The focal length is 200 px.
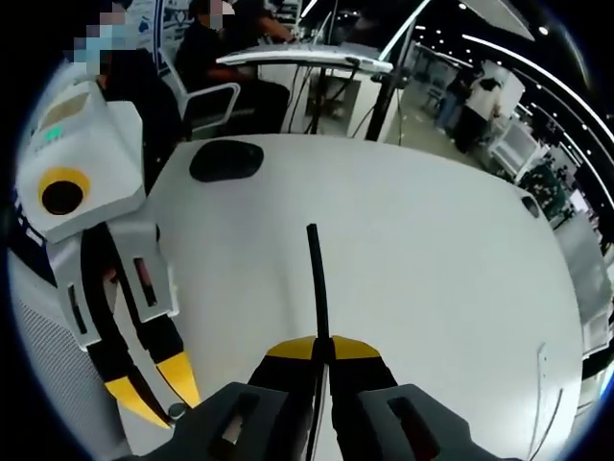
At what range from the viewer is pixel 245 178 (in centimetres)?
23.4

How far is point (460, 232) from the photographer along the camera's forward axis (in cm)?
24.2

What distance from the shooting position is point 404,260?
202 mm

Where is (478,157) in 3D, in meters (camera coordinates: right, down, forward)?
(2.524, -1.260, 2.223)

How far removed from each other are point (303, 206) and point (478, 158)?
3446 mm

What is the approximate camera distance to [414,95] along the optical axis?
3.091 metres

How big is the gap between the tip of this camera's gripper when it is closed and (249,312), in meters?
0.065

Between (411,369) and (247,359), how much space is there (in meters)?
0.140

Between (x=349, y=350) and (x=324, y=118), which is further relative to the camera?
(x=324, y=118)

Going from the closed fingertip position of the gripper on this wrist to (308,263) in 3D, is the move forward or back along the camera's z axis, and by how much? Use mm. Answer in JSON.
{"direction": "forward", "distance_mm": 60}

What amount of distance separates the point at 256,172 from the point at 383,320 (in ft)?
0.730

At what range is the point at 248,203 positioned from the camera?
0.702ft

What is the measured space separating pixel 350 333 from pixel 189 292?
0.145 metres

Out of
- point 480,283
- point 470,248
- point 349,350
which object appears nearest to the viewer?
point 349,350

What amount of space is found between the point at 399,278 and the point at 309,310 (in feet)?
0.315

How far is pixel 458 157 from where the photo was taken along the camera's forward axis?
7.071ft

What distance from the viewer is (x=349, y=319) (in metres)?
0.162

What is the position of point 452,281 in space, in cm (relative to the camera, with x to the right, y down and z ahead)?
(15.9, 5.0, 19.5)

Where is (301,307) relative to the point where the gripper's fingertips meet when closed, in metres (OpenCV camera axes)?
(-0.016, -0.005, 0.036)

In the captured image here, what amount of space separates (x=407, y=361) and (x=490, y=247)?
0.802 feet

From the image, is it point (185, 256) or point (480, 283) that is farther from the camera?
point (480, 283)

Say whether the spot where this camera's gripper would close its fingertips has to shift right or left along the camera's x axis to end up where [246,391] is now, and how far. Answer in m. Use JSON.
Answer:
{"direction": "left", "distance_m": 0.027}

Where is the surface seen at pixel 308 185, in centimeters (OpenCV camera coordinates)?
(-0.9, -6.4, 24.1)

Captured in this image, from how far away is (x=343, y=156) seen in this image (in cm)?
29.0

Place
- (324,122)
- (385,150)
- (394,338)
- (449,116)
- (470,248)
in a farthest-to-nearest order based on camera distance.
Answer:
(449,116) > (324,122) > (385,150) > (470,248) > (394,338)

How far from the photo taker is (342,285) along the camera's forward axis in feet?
0.584

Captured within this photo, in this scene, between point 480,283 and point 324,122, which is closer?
point 480,283
